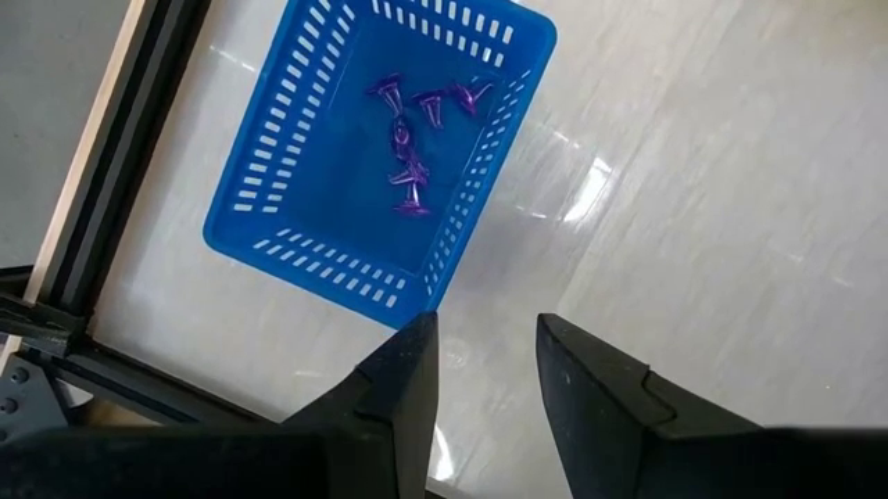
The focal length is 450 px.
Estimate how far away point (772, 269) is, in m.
0.257
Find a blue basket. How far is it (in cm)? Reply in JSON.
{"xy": [382, 146], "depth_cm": 24.9}
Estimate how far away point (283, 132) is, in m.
0.222
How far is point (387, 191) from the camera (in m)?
0.252
